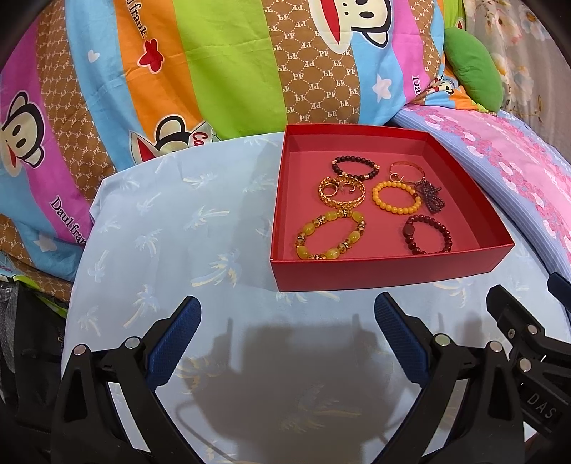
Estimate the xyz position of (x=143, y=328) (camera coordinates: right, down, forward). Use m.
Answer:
(-0.139, 0.094, 0.166)

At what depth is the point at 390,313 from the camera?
8.5 centimetres

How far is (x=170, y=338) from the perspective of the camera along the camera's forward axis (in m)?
0.07

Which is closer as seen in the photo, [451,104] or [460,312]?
[460,312]

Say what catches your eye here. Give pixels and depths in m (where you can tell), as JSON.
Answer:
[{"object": "red box", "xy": [388, 273], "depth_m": 0.155}, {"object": "yellow bracelet", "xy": [329, 235]}]

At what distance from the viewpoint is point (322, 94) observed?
1.043ft

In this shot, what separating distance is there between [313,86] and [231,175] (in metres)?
0.20

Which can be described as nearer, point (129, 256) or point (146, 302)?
point (146, 302)

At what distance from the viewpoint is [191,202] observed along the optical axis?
28.2 cm

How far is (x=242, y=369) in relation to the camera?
0.472 ft

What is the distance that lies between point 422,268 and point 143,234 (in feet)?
1.04

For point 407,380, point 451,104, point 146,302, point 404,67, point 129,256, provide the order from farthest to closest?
1. point 451,104
2. point 404,67
3. point 129,256
4. point 146,302
5. point 407,380

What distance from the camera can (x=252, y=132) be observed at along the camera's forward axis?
0.35 meters

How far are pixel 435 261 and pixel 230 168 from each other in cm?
29.7

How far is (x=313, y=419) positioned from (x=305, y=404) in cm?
1.4

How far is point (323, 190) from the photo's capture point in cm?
26.8

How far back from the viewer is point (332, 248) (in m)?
0.21

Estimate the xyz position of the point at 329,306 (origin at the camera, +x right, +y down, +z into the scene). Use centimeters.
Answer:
(3.7, 6.2, 17.3)
